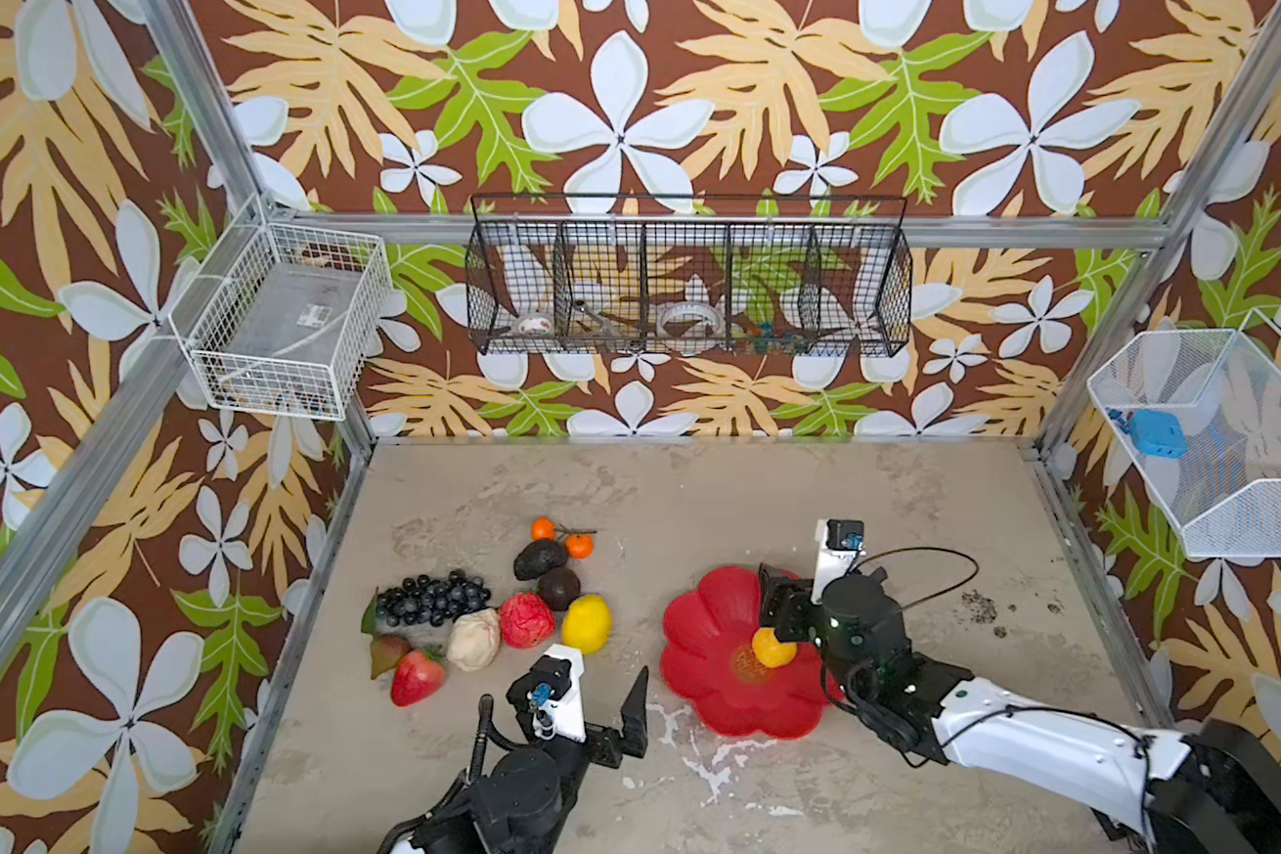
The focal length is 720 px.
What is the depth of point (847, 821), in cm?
84.3
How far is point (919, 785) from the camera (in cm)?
87.1
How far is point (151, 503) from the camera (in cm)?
75.3
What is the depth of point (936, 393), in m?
1.183
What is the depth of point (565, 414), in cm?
122.7
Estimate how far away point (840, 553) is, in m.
0.729
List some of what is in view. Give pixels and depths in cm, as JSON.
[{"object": "dark avocado", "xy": [532, 559], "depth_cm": 102.1}, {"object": "aluminium rear crossbar", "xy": [330, 226], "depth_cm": 92.8}, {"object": "red strawberry", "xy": [419, 675], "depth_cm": 91.3}, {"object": "red green fig", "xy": [387, 649], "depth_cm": 93.5}, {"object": "orange tangerine pair", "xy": [580, 543], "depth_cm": 105.8}, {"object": "black grape bunch", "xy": [419, 600], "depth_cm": 97.4}]
